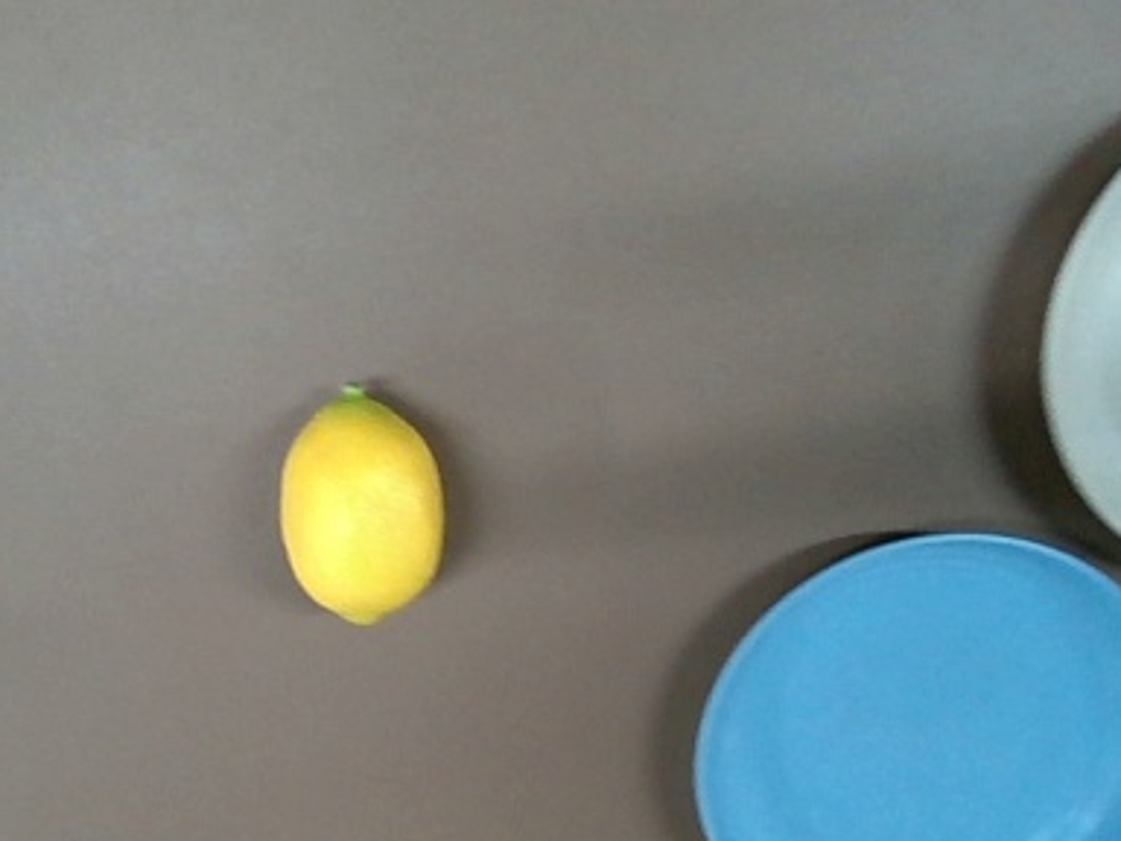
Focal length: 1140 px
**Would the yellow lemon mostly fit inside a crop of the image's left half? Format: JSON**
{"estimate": "yes"}

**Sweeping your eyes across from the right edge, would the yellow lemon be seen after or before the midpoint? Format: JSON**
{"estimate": "after"}

